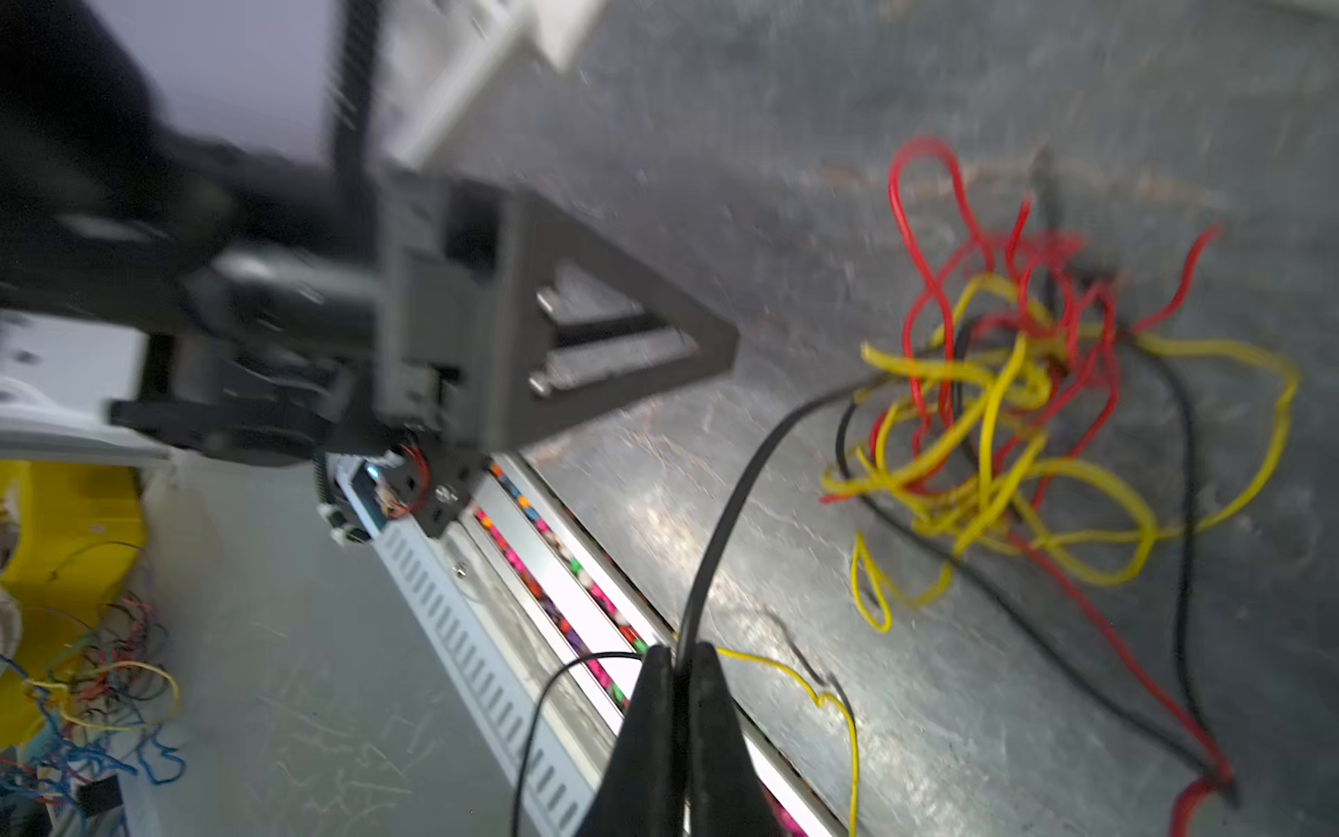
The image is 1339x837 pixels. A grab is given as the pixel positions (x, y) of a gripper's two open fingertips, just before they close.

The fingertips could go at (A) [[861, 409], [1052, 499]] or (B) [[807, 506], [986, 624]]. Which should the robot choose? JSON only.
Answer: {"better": "A", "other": "misses"}

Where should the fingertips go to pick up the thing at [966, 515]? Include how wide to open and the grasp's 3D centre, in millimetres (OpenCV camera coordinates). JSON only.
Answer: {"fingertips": [[896, 524], [965, 341]], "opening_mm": 85, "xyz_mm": [117, 13, 216]}

